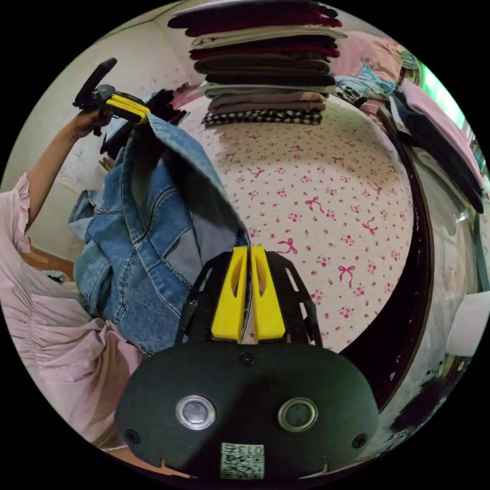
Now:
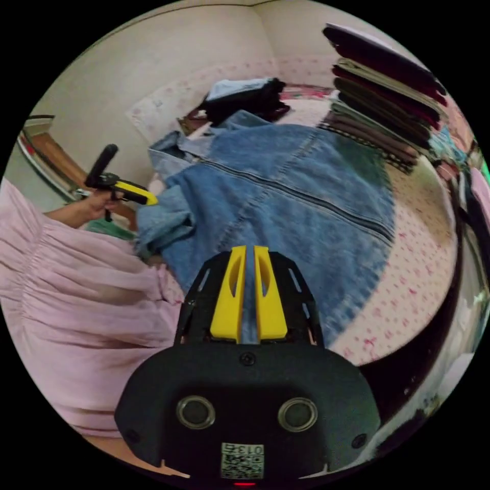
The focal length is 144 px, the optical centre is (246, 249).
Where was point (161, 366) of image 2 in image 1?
on the gripper
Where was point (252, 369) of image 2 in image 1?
on the gripper
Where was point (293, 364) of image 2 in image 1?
on the gripper
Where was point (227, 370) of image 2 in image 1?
on the gripper
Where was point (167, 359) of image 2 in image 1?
on the gripper
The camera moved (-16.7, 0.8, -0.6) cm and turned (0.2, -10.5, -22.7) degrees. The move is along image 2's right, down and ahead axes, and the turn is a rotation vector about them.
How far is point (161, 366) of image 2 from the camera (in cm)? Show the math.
In image 1: it moves with the camera, so can't triangulate
Estimated depth ~ 3.9 cm
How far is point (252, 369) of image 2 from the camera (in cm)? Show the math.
In image 1: it moves with the camera, so can't triangulate
Estimated depth ~ 4.2 cm
